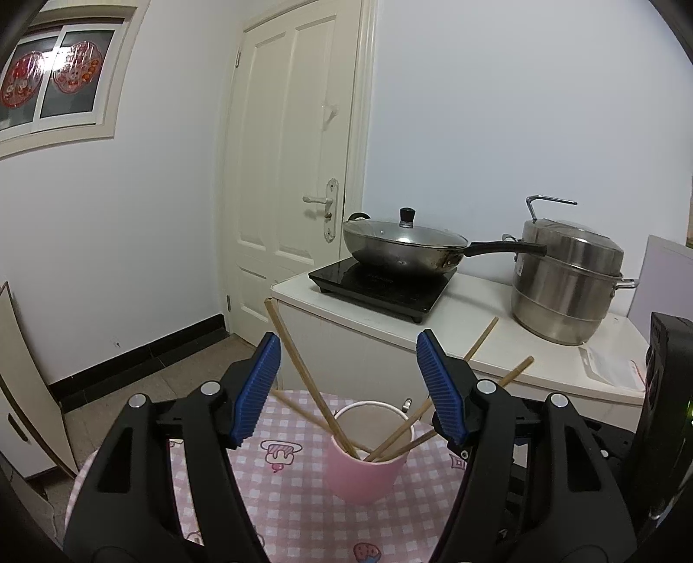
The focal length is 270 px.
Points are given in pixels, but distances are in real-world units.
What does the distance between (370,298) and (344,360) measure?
0.454 feet

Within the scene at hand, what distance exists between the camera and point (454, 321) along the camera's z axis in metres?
0.51

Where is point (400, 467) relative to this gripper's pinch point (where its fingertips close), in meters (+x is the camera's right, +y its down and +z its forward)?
(0.049, 0.154, 0.067)

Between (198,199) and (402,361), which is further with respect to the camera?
(198,199)

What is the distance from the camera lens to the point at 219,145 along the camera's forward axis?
1302 millimetres

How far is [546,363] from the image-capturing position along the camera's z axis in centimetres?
36.0

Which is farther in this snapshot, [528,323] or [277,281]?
[277,281]

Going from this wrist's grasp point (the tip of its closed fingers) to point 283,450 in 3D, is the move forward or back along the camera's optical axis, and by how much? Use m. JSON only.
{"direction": "forward", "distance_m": 0.142}

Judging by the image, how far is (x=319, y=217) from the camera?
1068mm

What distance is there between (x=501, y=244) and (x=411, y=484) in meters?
0.42

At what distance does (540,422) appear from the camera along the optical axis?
58 mm

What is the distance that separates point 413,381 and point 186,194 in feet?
4.70

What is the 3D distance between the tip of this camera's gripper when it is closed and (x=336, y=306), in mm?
412

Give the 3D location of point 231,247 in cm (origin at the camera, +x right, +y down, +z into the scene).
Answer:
(-66.6, -11.7, 143.5)

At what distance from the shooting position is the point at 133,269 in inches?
41.93

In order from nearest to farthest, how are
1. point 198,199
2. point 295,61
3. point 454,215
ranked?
1. point 454,215
2. point 295,61
3. point 198,199

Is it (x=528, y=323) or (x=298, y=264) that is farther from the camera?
(x=298, y=264)

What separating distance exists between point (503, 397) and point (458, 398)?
0.049ft

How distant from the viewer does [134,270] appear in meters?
1.08

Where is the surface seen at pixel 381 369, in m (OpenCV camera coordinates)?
(0.062, 0.192, 0.478)

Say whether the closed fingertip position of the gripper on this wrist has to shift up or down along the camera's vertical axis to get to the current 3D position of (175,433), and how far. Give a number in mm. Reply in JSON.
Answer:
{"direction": "down", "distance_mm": 19}

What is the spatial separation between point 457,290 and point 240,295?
1248 millimetres

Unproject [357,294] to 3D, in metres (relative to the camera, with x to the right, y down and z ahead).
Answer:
(0.017, 0.054, 0.527)

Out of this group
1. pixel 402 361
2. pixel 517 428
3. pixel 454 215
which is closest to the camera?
pixel 517 428

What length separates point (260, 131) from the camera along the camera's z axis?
114.3 cm

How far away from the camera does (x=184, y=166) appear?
46.86 inches

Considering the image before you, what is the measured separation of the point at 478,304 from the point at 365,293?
0.971ft
